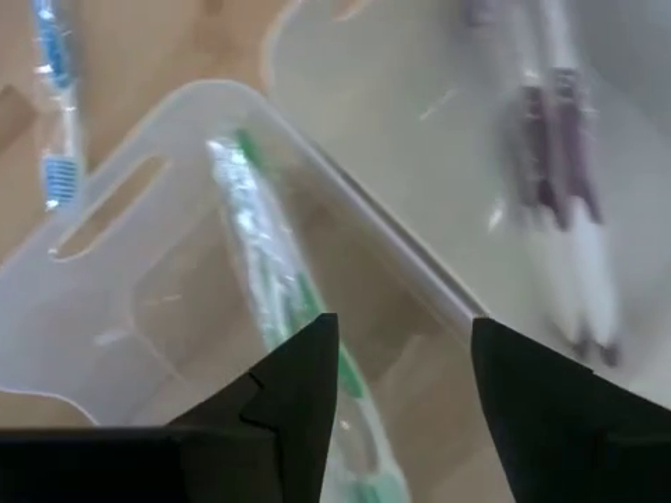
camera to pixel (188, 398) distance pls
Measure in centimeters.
23.8

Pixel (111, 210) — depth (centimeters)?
24.0

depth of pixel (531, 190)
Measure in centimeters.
19.9

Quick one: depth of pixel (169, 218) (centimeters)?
23.7

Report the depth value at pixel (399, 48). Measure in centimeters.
22.2

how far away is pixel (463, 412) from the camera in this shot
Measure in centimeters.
22.5

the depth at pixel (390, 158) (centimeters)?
22.1

